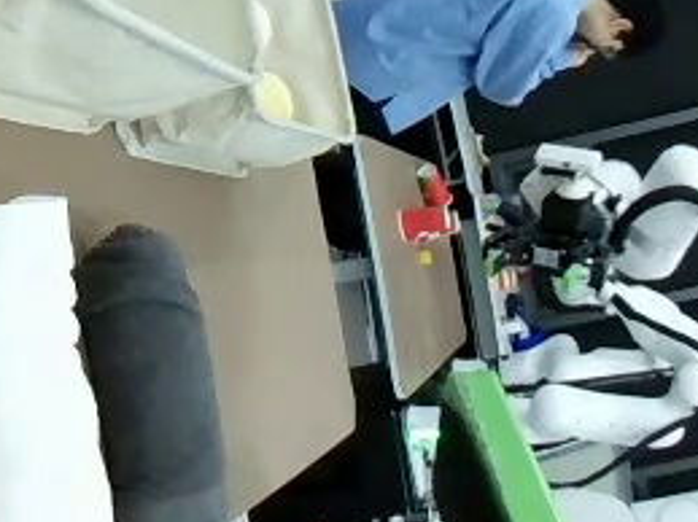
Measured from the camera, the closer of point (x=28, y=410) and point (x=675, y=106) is point (x=28, y=410).
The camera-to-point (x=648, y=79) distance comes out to 445 cm.
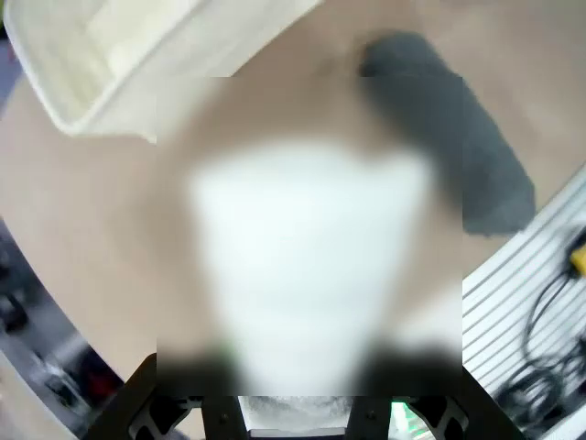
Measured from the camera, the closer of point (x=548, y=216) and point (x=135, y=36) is point (x=135, y=36).
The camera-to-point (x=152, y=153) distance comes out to 34 cm.
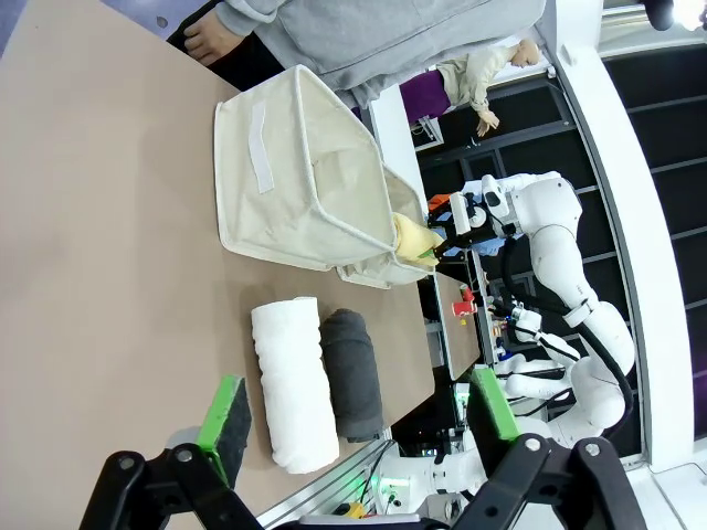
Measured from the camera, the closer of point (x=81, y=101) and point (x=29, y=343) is point (x=29, y=343).
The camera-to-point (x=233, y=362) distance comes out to 44 cm.
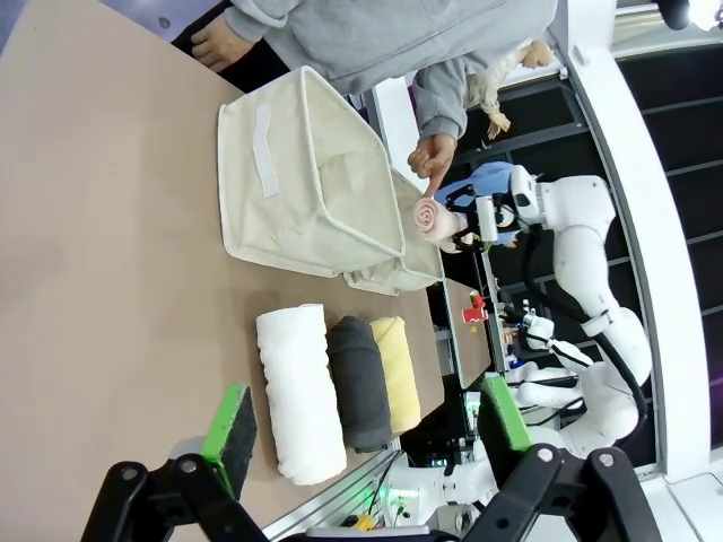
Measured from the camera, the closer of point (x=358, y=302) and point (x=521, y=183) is point (x=521, y=183).
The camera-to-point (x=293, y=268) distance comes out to 58 cm.
